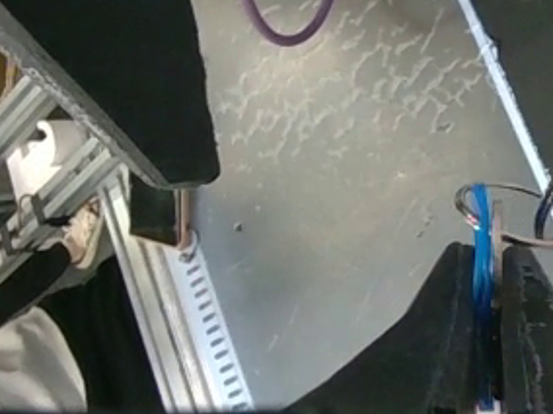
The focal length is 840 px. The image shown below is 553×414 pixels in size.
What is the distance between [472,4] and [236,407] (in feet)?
1.31

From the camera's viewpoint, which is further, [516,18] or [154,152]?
[516,18]

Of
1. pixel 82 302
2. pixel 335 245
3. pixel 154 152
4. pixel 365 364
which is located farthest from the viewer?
pixel 82 302

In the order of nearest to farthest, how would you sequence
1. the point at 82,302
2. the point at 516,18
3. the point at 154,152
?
the point at 154,152 → the point at 516,18 → the point at 82,302

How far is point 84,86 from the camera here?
170 millimetres

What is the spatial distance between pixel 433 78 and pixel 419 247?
4.49 inches

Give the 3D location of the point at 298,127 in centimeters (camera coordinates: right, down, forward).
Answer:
(1.8, -6.0, 64.3)

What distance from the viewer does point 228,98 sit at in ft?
2.31

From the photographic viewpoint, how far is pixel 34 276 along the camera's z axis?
101.8cm

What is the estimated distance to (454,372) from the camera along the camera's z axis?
8.7 centimetres

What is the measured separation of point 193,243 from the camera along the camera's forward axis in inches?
29.87

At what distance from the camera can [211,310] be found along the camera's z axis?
749 millimetres

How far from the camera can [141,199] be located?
0.79 metres

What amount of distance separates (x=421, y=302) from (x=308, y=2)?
535mm

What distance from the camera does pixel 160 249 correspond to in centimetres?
79.5

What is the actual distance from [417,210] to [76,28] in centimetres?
41.1

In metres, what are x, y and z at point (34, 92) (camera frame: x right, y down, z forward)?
(-0.225, -0.113, 0.888)

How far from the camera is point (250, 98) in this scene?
68.2 centimetres

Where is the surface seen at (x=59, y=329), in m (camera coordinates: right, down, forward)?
(-0.235, 0.137, 1.058)

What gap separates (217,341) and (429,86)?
0.31m

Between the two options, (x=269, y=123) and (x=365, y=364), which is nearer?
(x=365, y=364)

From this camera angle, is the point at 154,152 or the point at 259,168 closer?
the point at 154,152

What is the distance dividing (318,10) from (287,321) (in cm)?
24.5
